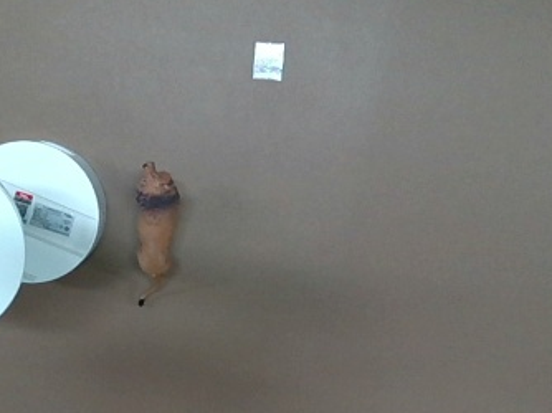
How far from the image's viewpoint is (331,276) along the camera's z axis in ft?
1.88

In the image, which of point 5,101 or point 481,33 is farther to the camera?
point 481,33

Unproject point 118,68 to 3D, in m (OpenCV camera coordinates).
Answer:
(-0.132, -0.114, 0.536)

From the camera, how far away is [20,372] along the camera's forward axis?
1.813 feet

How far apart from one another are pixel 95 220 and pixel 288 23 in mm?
226

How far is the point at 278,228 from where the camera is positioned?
22.20 inches

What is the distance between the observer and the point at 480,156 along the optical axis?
575 millimetres

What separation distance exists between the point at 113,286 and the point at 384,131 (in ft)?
0.88

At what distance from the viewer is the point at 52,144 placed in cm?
51.9

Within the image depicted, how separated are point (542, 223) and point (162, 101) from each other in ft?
1.13

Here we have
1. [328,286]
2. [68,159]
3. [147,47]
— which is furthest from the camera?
[328,286]

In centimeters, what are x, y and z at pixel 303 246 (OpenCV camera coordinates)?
(2.3, 3.6, 56.8)

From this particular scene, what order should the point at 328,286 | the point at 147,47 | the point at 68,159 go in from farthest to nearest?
1. the point at 328,286
2. the point at 147,47
3. the point at 68,159

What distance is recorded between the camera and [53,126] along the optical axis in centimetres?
53.5

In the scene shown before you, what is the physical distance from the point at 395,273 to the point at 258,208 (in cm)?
13.5

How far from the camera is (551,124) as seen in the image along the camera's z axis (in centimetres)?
57.8

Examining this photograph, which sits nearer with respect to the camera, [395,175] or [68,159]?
[68,159]

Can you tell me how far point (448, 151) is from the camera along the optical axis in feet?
1.88

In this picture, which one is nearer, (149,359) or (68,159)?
(68,159)

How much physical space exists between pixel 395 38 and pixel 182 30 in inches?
6.91

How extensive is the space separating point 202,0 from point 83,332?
302mm

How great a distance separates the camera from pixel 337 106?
0.56 m

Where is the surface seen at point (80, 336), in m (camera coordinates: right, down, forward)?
(-0.177, 0.117, 0.555)
